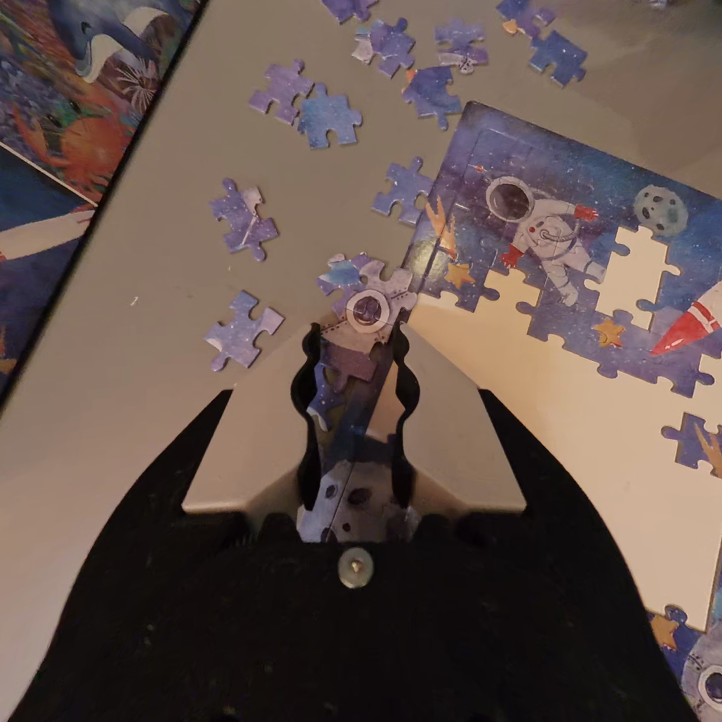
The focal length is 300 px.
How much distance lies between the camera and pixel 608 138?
0.185 m

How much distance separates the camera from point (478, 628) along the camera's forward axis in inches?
1.72

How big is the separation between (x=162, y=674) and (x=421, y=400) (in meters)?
0.074

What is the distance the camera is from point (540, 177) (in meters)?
0.179

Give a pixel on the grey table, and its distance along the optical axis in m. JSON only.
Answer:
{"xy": [156, 273], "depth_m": 0.157}

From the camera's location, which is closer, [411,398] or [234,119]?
[411,398]

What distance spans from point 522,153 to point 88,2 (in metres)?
0.226

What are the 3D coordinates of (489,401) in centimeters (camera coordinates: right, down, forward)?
(3.8, 1.2, 9.1)

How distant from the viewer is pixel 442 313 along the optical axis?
0.163m

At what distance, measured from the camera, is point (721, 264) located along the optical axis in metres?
0.177

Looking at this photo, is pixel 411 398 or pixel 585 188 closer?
pixel 411 398

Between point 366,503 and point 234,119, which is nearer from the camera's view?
point 366,503

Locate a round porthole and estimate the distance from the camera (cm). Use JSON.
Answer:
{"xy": [369, 308], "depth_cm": 16.1}

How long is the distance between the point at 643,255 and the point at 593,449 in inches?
4.60

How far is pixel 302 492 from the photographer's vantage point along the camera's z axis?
7.1cm

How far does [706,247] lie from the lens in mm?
178

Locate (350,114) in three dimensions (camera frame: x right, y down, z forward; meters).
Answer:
(-0.006, -0.143, 0.176)

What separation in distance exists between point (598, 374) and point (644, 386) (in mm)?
26

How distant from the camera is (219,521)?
0.060m
